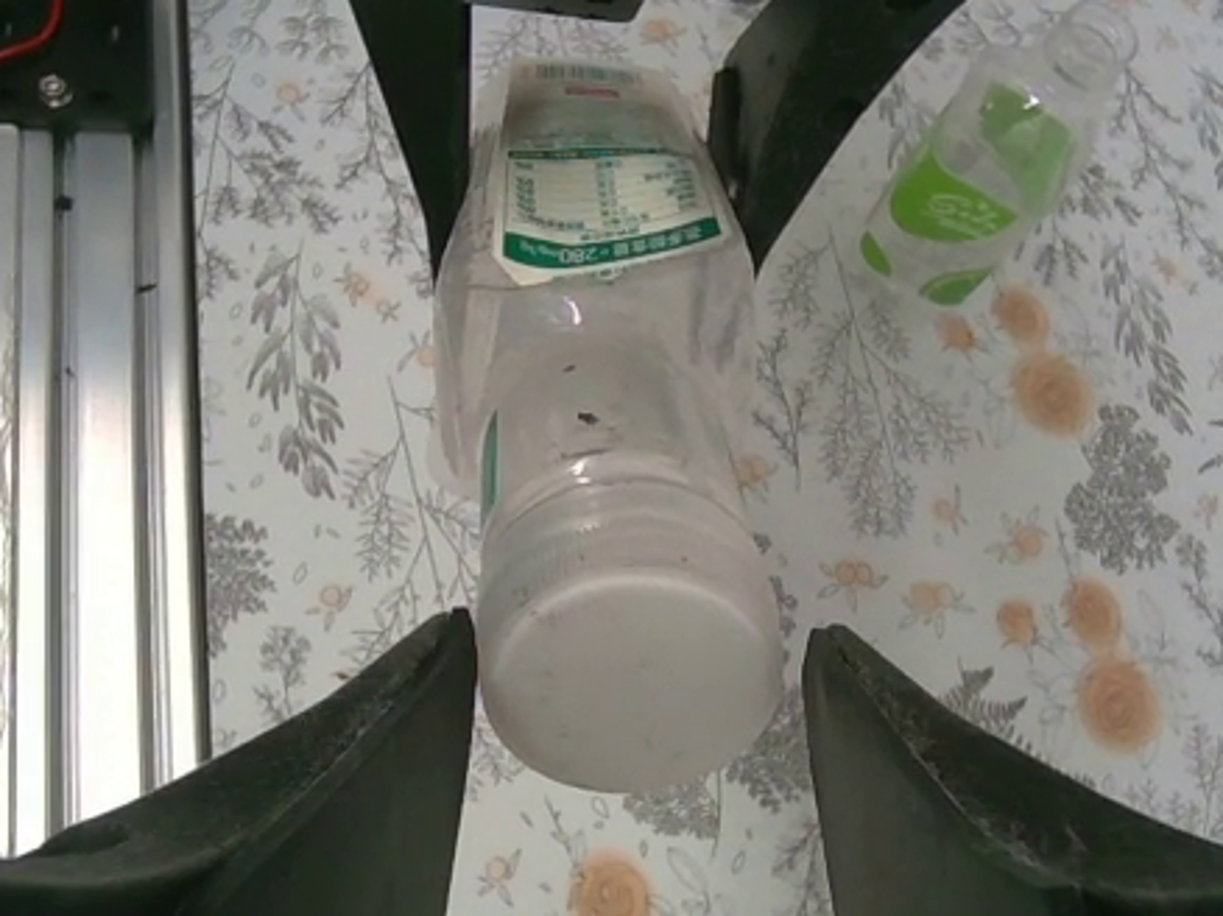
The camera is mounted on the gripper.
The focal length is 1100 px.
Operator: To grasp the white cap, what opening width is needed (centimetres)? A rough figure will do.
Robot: 4
